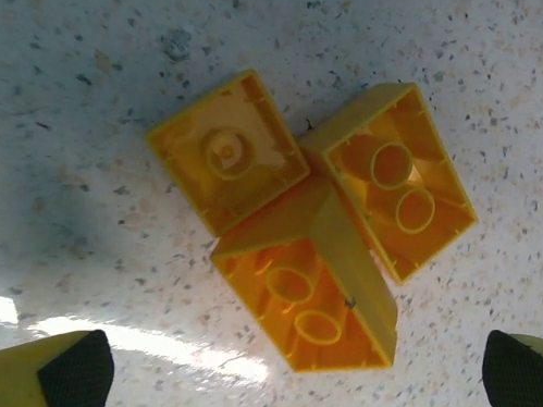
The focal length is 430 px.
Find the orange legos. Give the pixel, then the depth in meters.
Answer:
(308, 225), 0.094 meters

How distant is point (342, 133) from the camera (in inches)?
4.19

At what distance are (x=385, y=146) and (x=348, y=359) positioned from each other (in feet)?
0.196

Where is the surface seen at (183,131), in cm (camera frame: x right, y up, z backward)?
(-2.1, 1.8, -10.4)

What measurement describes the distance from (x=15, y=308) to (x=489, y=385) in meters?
0.118

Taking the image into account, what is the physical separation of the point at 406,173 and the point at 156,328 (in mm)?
85

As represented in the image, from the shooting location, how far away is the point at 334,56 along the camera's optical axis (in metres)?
0.123

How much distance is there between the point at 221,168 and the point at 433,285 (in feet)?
0.310

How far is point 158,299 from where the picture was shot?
12.5 cm

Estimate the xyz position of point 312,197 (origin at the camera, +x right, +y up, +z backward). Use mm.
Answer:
(10, 2, -106)

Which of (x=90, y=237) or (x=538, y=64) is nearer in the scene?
(x=90, y=237)

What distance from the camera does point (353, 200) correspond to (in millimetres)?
109

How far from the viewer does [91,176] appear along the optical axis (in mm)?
112

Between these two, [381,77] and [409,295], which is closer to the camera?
[381,77]

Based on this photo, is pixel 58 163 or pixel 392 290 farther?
pixel 392 290

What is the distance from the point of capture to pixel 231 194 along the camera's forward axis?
0.112 m

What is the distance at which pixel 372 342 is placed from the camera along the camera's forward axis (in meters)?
0.107

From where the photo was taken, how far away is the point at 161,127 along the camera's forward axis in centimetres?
10.0
